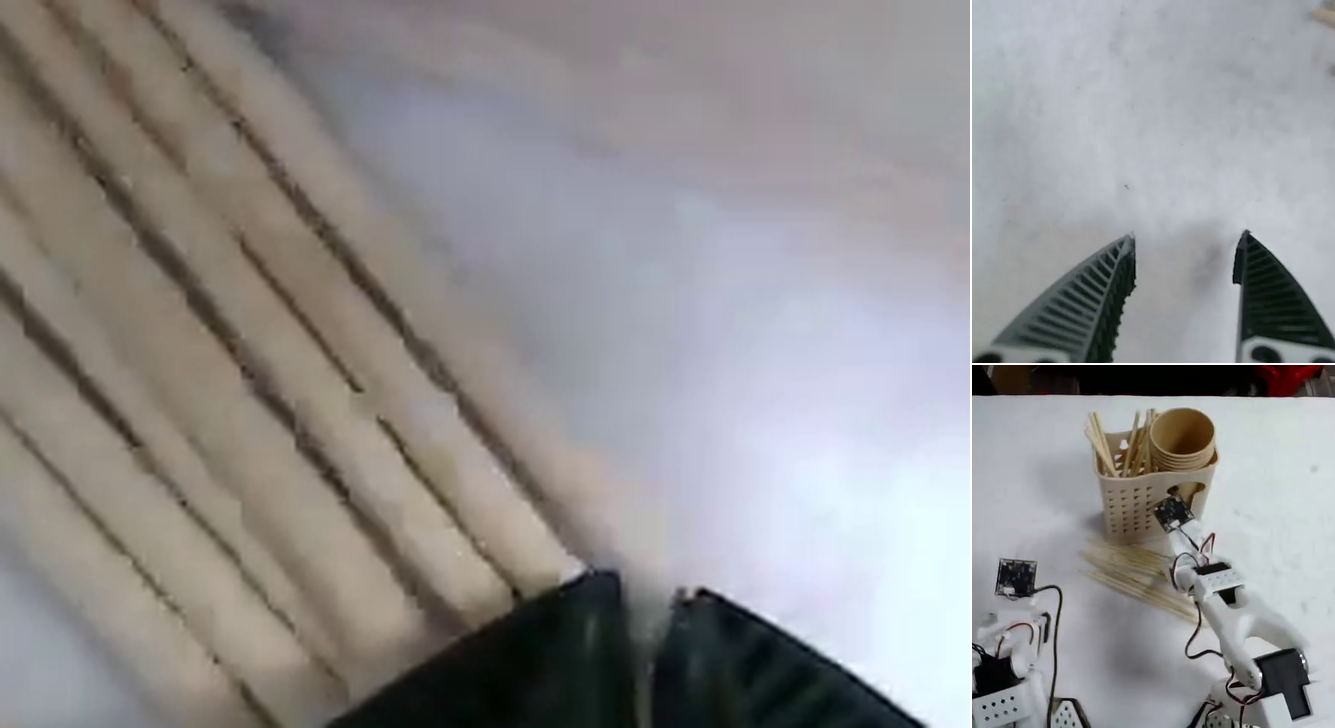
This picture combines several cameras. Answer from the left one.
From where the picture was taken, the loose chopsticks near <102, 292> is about 134mm away.
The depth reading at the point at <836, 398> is 134mm.
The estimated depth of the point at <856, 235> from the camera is 134mm.
